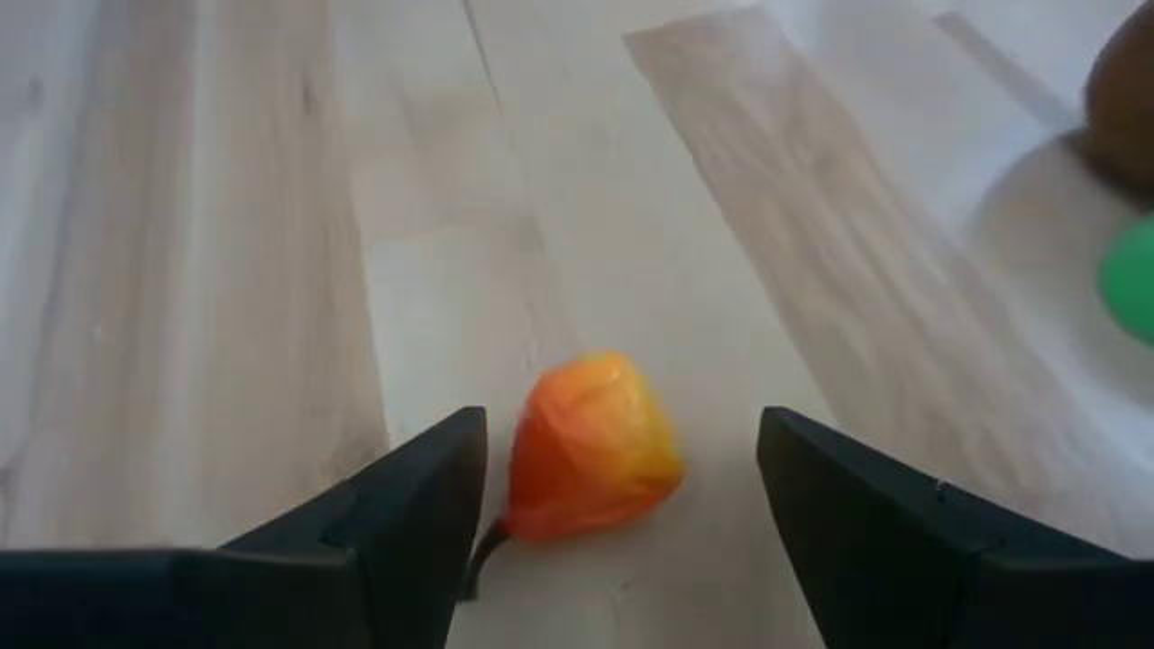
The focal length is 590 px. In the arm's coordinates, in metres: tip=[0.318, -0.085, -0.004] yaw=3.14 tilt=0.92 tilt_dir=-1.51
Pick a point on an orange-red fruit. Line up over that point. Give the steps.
Orange-red fruit: at (586, 447)
Where the gripper would land: (634, 432)
Offset right in the picture ~ -0.008 m
Offset up in the picture ~ -0.009 m
Picture right, in the arm's axes = (cos(yaw), sin(yaw)) = (cos(3.14), sin(3.14)) = (-1.000, 0.002)
Picture up, in the arm's axes = (-sin(yaw), cos(yaw)) = (-0.002, -1.000)
Move = offset right * picture right + offset up * picture up = -0.008 * (-1.000, 0.002) + (-0.009) * (-0.002, -1.000) = (0.008, 0.009) m
Target = tip + move = (0.318, -0.085) + (0.008, 0.009) = (0.326, -0.076) m
Distance to move = sqrt(0.008**2 + 0.009**2) = 0.012 m
Lined up before the move (within 0.02 m)? 0.012 < 0.02, so yes
